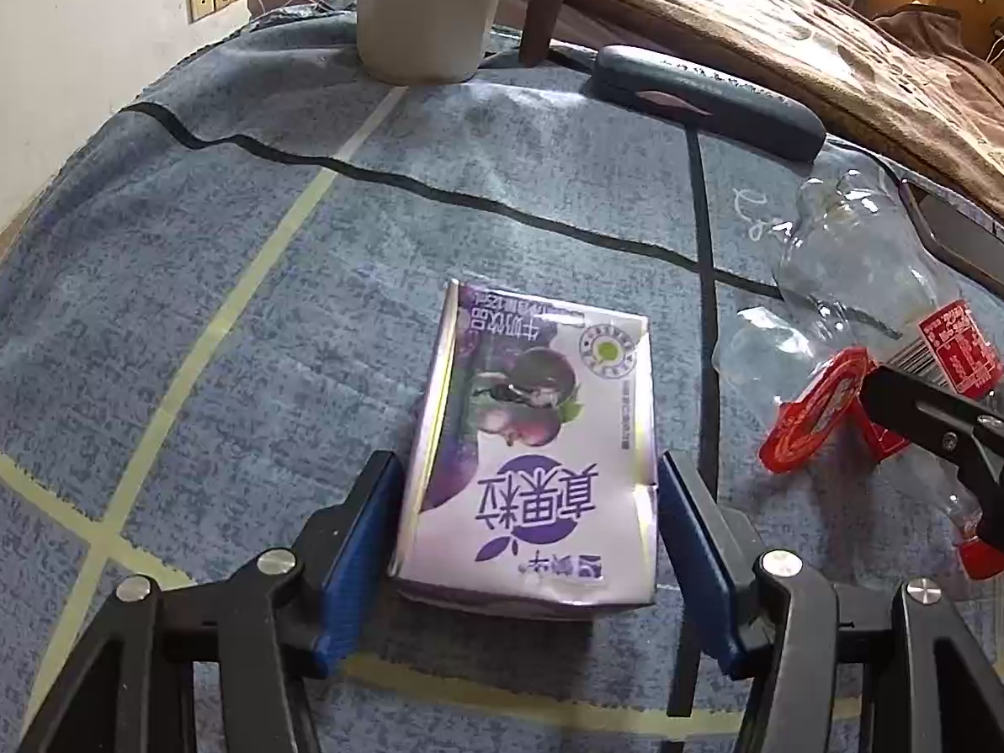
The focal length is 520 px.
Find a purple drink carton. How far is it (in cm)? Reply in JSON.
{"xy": [531, 474], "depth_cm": 9.8}
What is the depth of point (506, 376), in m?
0.109
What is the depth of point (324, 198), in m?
0.181
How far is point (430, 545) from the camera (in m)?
0.087
